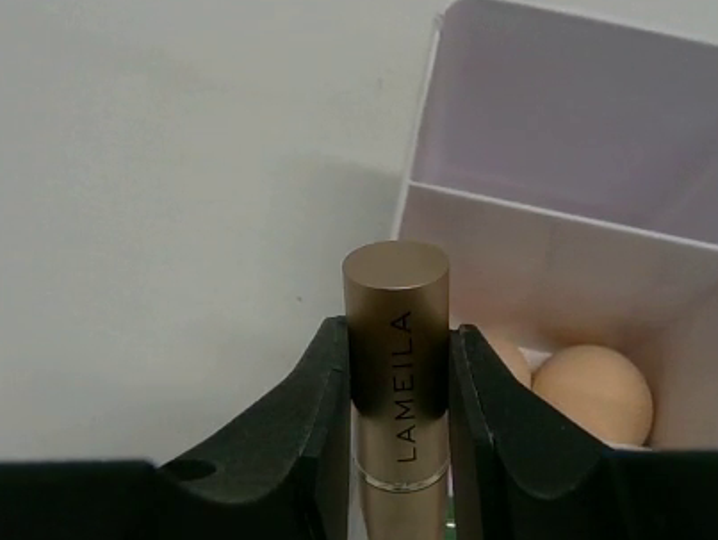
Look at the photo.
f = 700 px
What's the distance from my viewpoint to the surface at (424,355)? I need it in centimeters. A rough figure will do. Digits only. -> 13
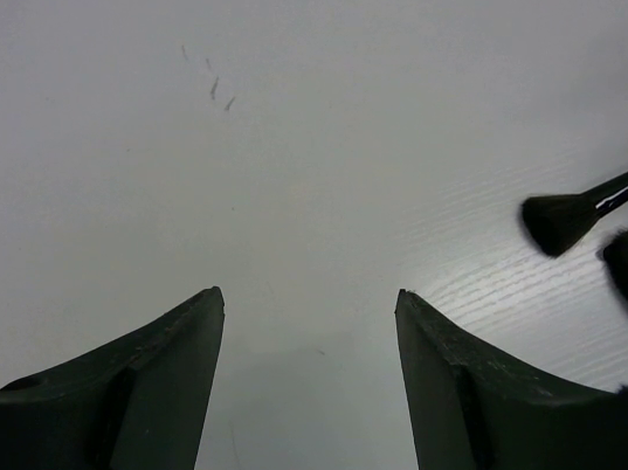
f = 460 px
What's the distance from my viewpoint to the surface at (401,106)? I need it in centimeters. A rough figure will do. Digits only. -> 31
